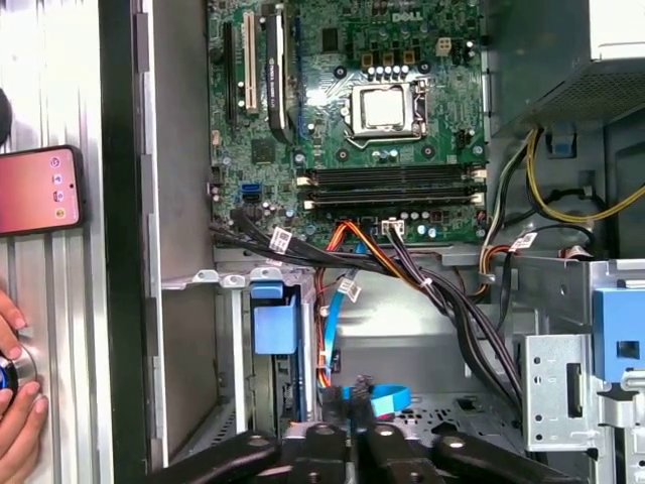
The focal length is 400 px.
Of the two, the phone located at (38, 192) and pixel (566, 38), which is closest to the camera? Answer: pixel (566, 38)
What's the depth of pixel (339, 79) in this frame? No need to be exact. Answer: roughly 35cm
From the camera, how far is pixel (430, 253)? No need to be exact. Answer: roughly 36cm
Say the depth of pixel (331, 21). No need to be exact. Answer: roughly 36cm
